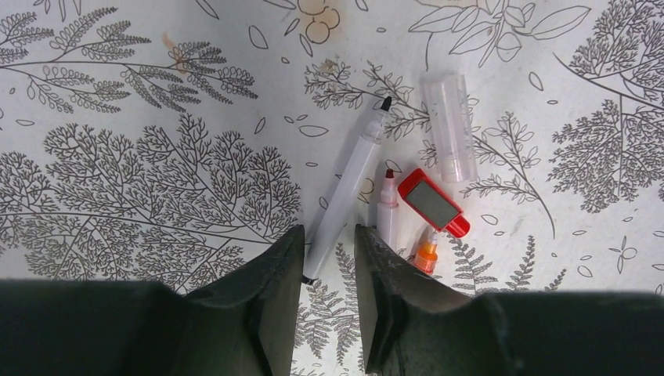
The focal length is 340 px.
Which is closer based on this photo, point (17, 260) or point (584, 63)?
point (584, 63)

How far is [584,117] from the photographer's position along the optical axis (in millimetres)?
133

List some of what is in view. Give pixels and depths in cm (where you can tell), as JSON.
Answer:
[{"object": "white pen", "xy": [348, 177], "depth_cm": 14.1}, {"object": "clear tube", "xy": [449, 125]}, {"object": "red cap", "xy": [433, 207], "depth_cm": 13.4}]

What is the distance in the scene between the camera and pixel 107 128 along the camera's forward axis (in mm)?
132

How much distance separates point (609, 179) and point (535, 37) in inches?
2.83

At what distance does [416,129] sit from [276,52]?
0.06 meters

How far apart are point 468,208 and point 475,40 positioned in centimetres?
6.8

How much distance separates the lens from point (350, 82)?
127mm

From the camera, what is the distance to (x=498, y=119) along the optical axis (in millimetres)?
132

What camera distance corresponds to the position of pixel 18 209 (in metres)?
0.14

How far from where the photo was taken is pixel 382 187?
14.3cm

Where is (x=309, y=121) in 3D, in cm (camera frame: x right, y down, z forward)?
(-0.9, -2.8, 13.2)

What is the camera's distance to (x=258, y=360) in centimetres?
6.4

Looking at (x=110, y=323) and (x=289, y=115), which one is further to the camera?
(x=289, y=115)

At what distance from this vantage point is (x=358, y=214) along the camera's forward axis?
0.485 ft

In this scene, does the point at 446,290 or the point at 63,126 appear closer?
the point at 446,290

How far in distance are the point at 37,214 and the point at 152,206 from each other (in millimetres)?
51

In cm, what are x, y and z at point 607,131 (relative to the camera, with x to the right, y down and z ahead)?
(11.1, -2.4, 13.5)
